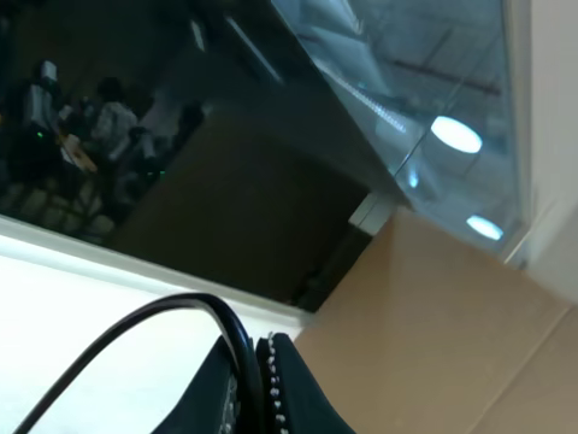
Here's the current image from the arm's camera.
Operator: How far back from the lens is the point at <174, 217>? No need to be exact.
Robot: 27 inches
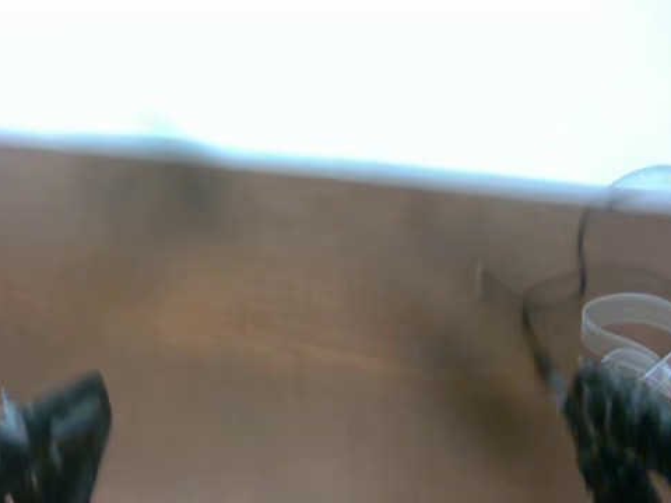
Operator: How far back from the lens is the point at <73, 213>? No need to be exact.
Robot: 27 inches
